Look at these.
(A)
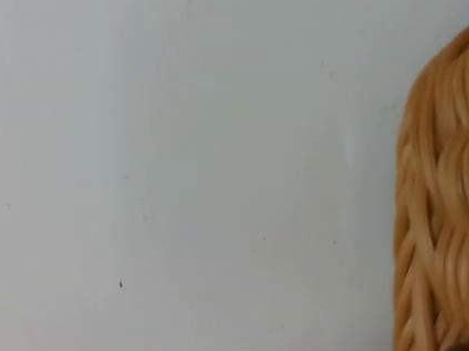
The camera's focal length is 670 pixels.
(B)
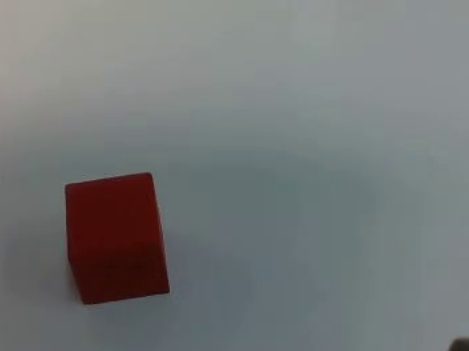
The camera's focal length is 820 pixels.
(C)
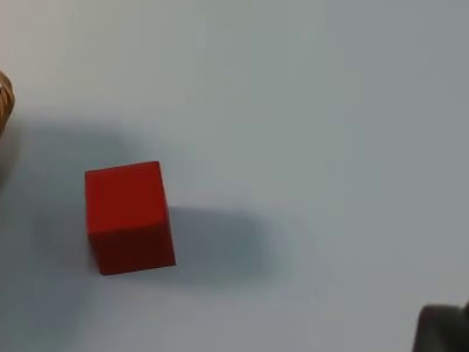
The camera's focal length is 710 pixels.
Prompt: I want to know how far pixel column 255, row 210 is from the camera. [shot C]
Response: 18.9 inches, roughly.

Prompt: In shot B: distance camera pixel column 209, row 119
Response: About 21.5 inches from the camera.

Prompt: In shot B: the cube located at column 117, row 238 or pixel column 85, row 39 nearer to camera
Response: The cube located at column 117, row 238 is nearer.

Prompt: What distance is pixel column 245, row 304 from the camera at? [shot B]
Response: It's about 17.6 inches away.

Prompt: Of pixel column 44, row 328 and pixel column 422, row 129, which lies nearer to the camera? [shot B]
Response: Pixel column 44, row 328 is in front.

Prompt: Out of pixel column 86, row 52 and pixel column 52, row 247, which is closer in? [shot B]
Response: pixel column 52, row 247

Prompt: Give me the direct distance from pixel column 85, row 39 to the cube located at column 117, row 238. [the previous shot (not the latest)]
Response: I'd say 9.4 inches.

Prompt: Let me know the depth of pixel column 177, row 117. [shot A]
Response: The depth is 6.4 inches.

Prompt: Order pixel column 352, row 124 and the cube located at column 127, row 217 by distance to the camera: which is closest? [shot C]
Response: The cube located at column 127, row 217 is closer.

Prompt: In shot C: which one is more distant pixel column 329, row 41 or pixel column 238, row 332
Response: Pixel column 329, row 41, by depth.

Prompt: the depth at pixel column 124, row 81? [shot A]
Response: Maybe 6.3 inches.

